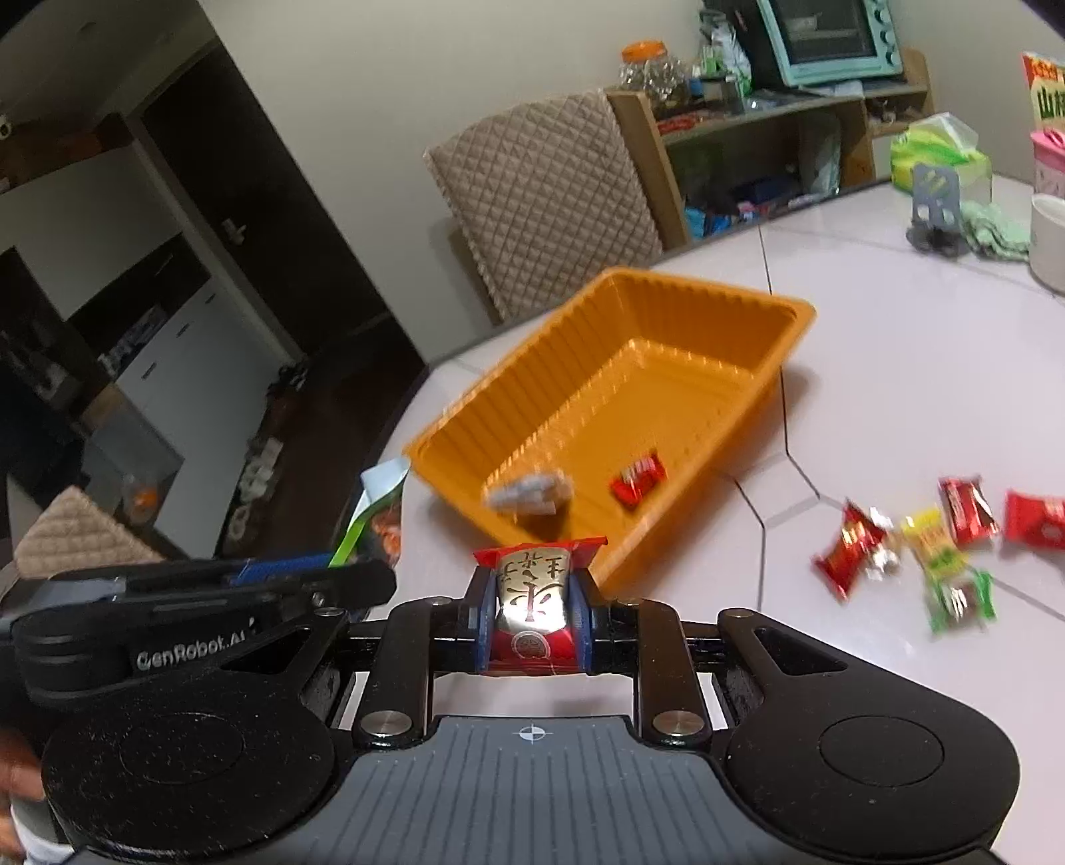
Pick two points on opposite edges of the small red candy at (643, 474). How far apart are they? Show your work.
Actual span ≈ 4.1 cm
Endpoints: (618, 500), (659, 459)
Apparent span = √((659 - 618)² + (500 - 459)²) = 58 px
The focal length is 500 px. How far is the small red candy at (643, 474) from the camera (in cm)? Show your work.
Depth = focal length × actual span / apparent span = 500 × 4.1 / 58 = 35.3 cm
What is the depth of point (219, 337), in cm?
231.9
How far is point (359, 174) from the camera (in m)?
1.106
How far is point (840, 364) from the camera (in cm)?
35.4
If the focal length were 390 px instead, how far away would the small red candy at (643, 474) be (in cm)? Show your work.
Depth = focal length × actual span / apparent span = 390 × 4.1 / 58 = 27.6 cm
